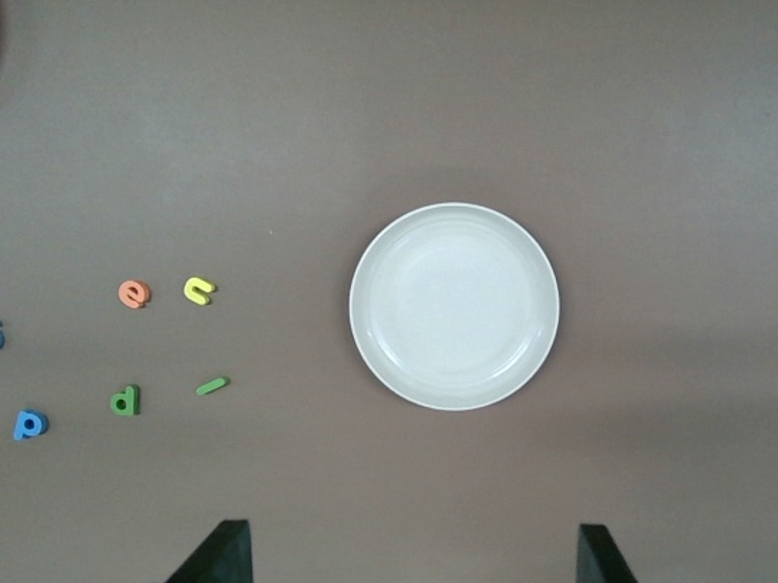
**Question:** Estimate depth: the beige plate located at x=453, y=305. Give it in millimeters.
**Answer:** Estimated at 544 millimeters.

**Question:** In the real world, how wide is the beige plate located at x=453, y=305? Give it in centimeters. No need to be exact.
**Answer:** 20 centimeters or so.

